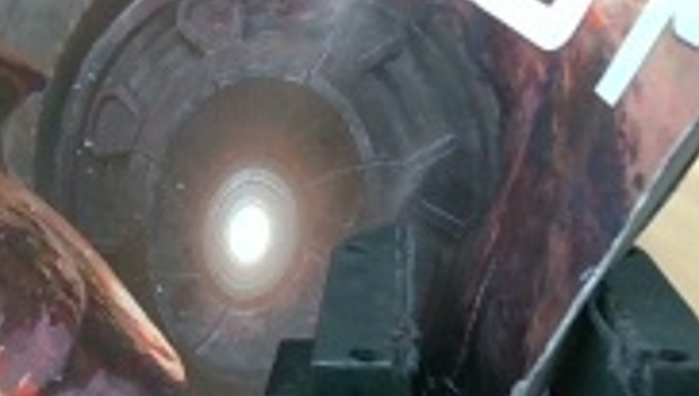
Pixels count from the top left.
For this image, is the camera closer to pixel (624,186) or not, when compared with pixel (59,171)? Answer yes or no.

Yes

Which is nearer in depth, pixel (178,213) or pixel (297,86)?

pixel (297,86)

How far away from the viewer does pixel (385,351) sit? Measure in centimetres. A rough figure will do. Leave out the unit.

8

